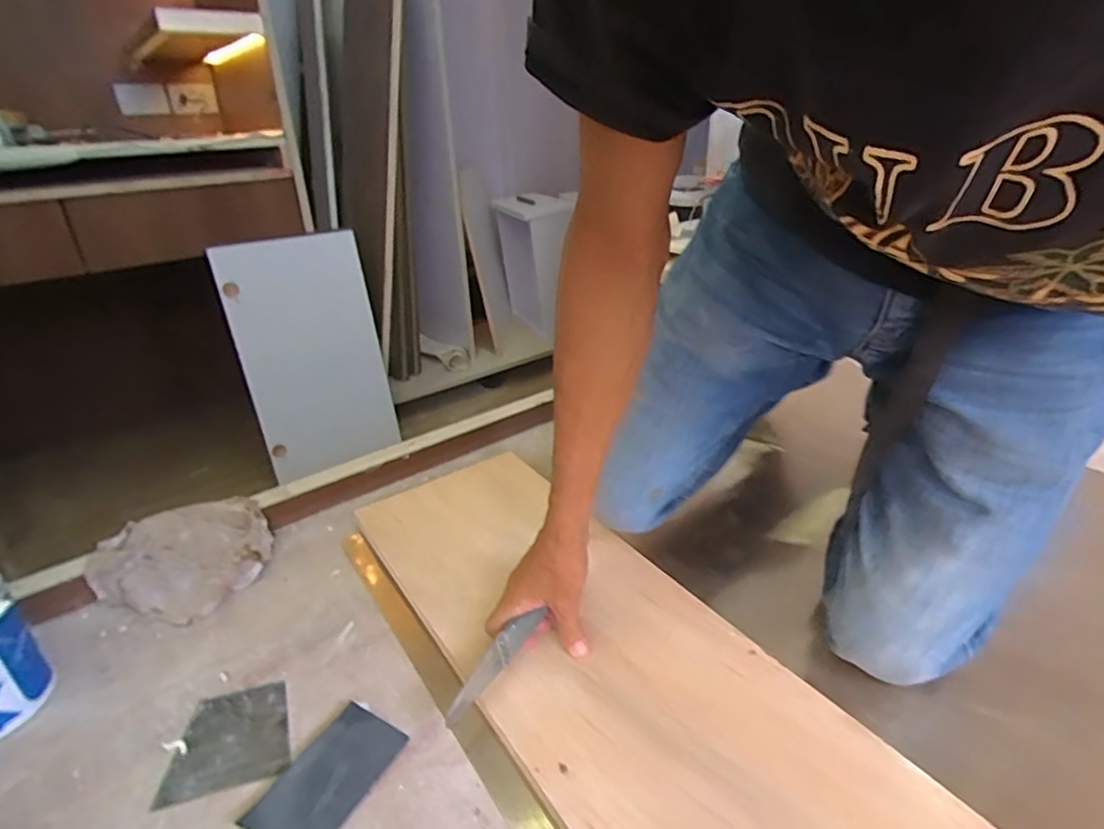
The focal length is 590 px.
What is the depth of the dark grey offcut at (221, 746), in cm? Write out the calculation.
Endpoints: (152, 799), (291, 758)
Real size ~ 12.5 cm
Size in the image = sqrt((291 - 152)**2 + (799 - 758)**2) = 145 px
Distance = focal length * real size / size in the image = 590 * 12.5 / 145 = 50.9 cm
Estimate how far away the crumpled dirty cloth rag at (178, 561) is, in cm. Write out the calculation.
Endpoints: (90, 588), (272, 532)
Real size ~ 21.7 cm
Size in the image = sqrt((272 - 90)**2 + (588 - 532)**2) = 190 px
Distance = focal length * real size / size in the image = 590 * 21.7 / 190 = 67.4 cm
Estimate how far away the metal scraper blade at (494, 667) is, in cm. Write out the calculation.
Endpoints: (542, 606), (446, 725)
Real size ~ 13.5 cm
Size in the image = sqrt((542 - 446)**2 + (725 - 606)**2) = 153 px
Distance = focal length * real size / size in the image = 590 * 13.5 / 153 = 52.1 cm
